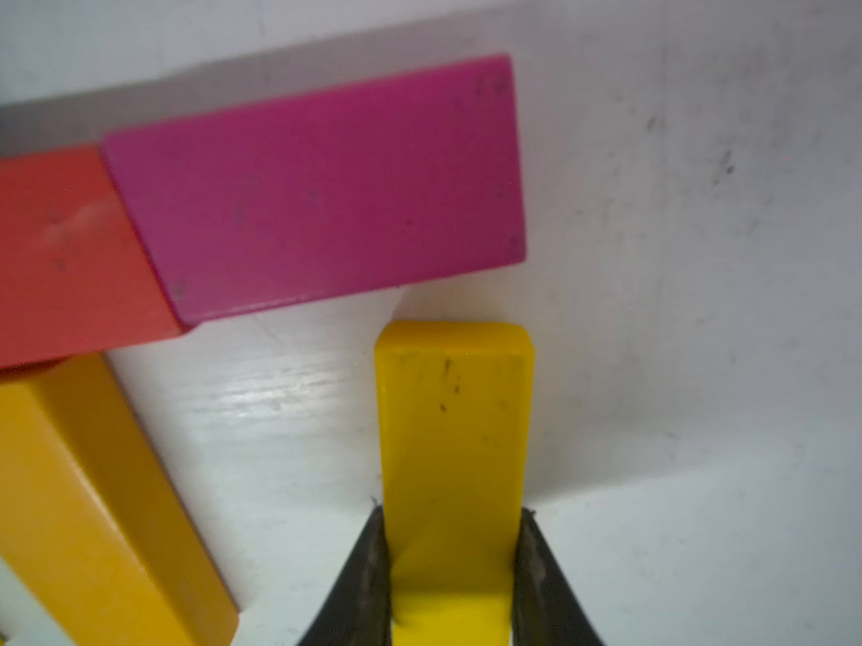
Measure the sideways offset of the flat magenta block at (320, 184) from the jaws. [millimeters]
19 mm to the left, roughly.
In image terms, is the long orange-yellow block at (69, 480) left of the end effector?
Yes
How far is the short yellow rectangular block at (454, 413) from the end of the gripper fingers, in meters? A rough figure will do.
I estimate 0.04 m.
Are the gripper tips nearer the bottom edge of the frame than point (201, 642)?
No.
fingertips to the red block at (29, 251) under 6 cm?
No
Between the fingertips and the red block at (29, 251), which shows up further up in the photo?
The red block at (29, 251) is further up in the photo.
